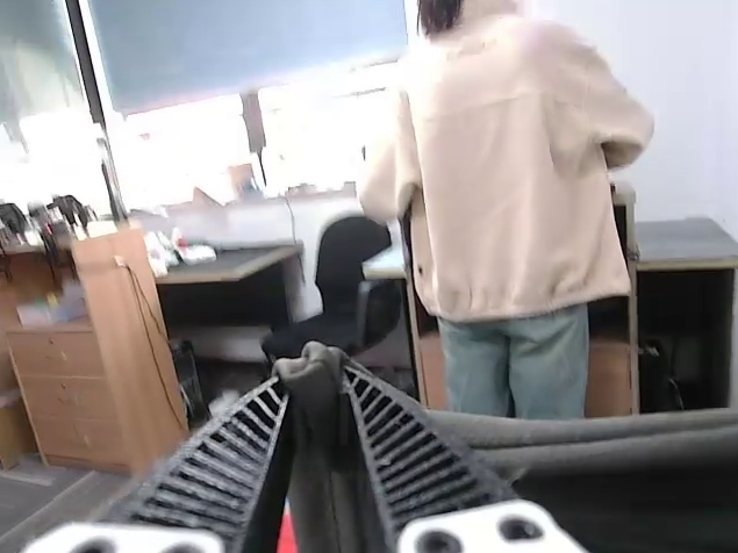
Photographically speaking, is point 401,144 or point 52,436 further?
point 52,436

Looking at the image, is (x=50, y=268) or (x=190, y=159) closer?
(x=50, y=268)

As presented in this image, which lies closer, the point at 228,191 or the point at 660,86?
the point at 660,86

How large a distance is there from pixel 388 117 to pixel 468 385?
61.5 cm

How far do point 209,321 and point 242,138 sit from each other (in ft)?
3.075

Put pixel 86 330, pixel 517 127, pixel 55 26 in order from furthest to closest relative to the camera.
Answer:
pixel 55 26, pixel 86 330, pixel 517 127

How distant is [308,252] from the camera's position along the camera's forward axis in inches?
104.95

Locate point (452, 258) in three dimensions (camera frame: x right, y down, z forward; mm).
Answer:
(173, -37, 1099)

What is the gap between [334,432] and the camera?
121mm

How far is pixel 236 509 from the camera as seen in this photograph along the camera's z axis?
0.080 metres

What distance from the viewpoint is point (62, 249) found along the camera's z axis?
6.655 feet

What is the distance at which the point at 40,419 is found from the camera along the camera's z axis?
7.048ft

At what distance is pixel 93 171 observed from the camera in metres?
2.663

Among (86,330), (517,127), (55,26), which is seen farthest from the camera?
(55,26)

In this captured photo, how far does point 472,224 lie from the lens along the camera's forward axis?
3.486ft

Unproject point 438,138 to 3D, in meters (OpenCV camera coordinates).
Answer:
(0.134, -0.265, 1.019)

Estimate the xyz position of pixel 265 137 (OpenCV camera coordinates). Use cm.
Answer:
(-50.7, -68.1, 257.9)

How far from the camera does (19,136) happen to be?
2450 mm

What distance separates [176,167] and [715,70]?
7.912ft

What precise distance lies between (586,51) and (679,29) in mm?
1336

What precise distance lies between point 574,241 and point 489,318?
0.228m

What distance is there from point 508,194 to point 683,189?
4.684ft

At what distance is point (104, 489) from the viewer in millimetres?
2009
